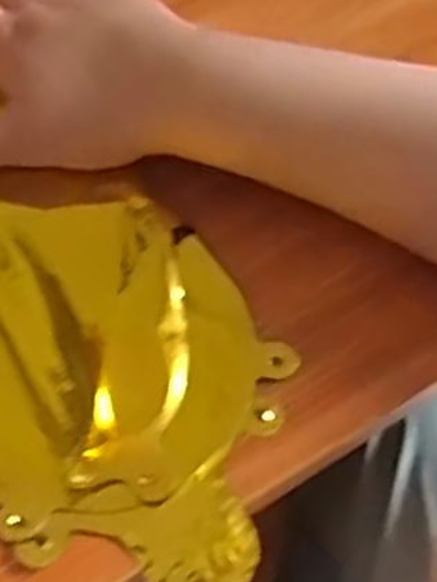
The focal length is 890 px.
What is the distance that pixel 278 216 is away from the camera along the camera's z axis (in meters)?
0.37

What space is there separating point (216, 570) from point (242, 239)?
5.24 inches

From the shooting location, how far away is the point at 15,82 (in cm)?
37.4

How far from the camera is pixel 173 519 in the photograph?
31.4 centimetres

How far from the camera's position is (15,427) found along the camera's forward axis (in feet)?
1.07

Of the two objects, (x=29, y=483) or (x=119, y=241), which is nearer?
(x=29, y=483)

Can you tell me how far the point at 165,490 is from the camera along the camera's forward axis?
1.038ft

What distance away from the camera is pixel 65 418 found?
32.3cm

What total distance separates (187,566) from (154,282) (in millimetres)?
109

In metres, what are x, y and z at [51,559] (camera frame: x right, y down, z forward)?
(-0.057, 0.092, 0.307)

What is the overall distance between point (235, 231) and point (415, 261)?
75 millimetres

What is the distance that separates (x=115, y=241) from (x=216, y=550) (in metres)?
0.13

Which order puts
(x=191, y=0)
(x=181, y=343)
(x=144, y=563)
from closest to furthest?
(x=144, y=563)
(x=181, y=343)
(x=191, y=0)

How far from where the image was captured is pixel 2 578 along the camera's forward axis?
0.30 m

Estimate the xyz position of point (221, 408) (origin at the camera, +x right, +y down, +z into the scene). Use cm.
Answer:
(0.1, 4.4, 33.1)

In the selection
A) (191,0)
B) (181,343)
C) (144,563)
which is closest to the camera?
(144,563)

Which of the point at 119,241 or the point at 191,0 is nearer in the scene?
the point at 119,241

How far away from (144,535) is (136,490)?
16mm

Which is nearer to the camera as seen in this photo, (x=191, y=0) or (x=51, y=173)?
(x=51, y=173)

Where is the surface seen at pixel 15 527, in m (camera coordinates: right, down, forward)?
(-0.070, 0.082, 0.311)

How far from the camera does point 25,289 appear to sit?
1.146 feet

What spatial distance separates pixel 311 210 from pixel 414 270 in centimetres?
4.8

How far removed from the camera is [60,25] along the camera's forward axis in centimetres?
38.2
